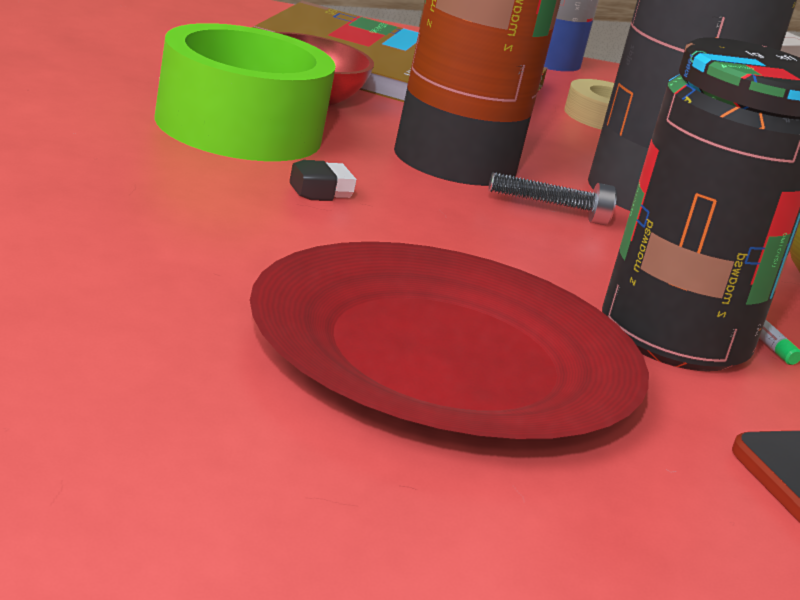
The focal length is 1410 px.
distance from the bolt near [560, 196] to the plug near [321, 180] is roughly 5.6 inches
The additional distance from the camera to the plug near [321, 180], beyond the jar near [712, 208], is 5.0 inches.
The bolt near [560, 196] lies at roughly 31.4 inches from the camera.
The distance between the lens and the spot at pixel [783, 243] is 25.0 inches.
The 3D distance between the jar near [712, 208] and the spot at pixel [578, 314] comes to 3.2 inches.
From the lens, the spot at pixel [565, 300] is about 26.2 inches away.
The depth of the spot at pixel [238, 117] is 30.5 inches.
